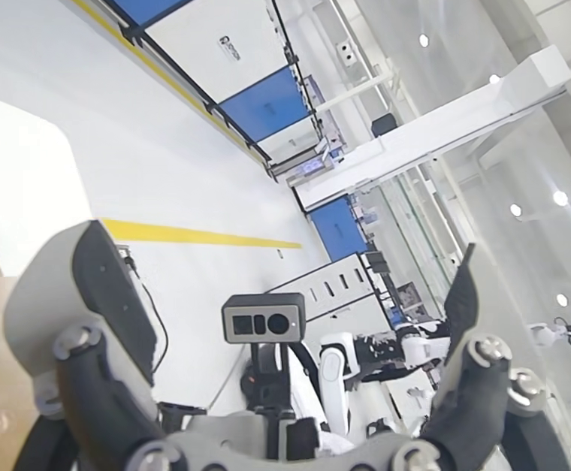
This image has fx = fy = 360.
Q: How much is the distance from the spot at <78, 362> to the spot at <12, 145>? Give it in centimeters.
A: The vector from the spot at <78, 362> to the spot at <12, 145> has a length of 49.7cm.
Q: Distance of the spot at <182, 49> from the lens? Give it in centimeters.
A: The spot at <182, 49> sits 302.4cm from the camera.
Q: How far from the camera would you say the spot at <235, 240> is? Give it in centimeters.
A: The camera is separated from the spot at <235, 240> by 304.6cm.
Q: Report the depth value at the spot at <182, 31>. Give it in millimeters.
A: The distance between the lens and the spot at <182, 31> is 2826mm.
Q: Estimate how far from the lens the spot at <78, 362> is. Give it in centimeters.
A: Along the camera's viewing axis, the spot at <78, 362> is 7.4cm out.
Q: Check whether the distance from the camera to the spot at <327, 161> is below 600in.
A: yes
